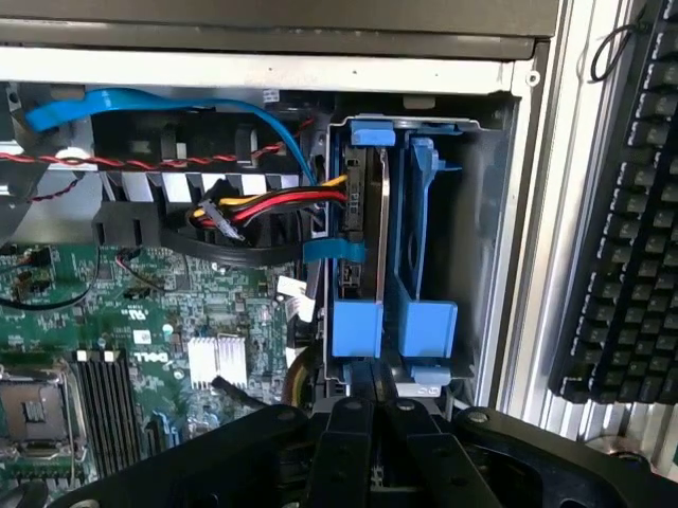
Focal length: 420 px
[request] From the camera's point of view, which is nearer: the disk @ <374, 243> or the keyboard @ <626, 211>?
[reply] The disk.
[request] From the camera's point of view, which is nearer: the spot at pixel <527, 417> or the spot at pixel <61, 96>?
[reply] The spot at pixel <61, 96>.
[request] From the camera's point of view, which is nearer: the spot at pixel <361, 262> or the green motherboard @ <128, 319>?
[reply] The spot at pixel <361, 262>.
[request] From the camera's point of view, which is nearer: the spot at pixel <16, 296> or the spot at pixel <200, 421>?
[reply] The spot at pixel <16, 296>.
